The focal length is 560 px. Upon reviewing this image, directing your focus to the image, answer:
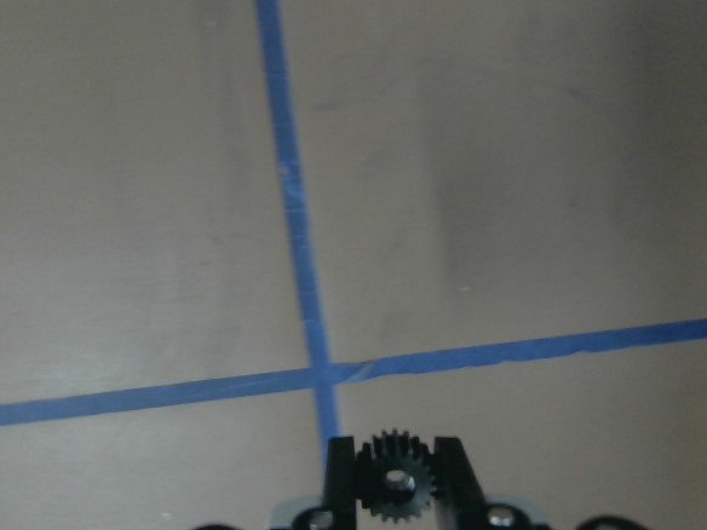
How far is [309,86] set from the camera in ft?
0.787

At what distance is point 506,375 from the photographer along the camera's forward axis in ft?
0.853

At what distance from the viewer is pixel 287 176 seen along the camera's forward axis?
0.244 metres

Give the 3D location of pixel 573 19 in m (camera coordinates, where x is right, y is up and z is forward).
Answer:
(0.094, 0.105, 0.242)

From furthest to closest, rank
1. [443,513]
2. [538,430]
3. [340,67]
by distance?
[538,430] > [340,67] > [443,513]

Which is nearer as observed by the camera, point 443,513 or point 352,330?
point 443,513

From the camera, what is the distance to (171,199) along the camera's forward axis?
0.243 m

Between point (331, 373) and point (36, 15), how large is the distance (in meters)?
0.195

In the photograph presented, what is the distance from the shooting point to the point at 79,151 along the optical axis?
0.782 ft

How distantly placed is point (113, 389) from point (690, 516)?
0.282m

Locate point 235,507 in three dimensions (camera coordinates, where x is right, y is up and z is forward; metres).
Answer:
(-0.055, -0.113, 0.262)

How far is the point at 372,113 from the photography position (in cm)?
24.2

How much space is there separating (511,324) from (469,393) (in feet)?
0.123

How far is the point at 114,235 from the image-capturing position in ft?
0.799

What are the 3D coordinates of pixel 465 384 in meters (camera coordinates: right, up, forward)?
(0.052, -0.055, 0.259)

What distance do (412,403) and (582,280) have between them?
0.315ft

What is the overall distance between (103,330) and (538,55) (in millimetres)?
224

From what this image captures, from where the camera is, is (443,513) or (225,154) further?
(225,154)

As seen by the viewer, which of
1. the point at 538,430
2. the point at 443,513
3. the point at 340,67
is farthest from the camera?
the point at 538,430

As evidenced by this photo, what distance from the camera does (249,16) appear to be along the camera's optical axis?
0.235 m

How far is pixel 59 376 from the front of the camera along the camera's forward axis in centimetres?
25.0

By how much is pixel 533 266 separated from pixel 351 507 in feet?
0.550
